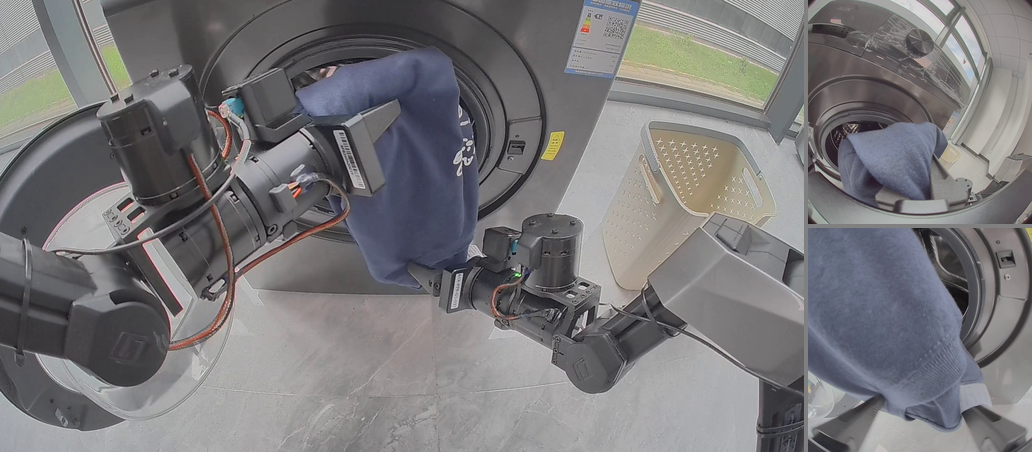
### I'd like the distance from the camera to the spot at <999, 338>. Report lengths in cm.
13.1 cm

### From the camera's point of view, is the spot at <950, 263> or the spot at <968, 325> farther away?
The spot at <950, 263>

### Where along the depth axis is the spot at <977, 341>, counting from the camera? Report lengths in cm.
15.4 cm

